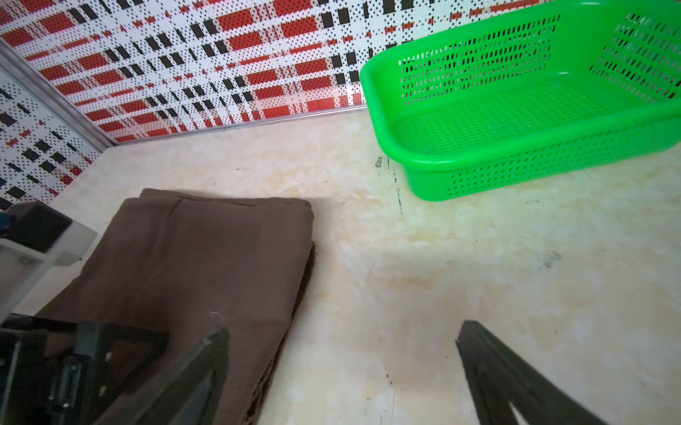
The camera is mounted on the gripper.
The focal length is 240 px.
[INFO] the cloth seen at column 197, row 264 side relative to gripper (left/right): left
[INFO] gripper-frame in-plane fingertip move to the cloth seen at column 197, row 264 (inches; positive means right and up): [-7.3, -4.2]
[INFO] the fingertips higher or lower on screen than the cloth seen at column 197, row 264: lower
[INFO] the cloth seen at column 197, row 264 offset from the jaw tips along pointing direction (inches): 7.0
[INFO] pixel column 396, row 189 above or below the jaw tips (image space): above
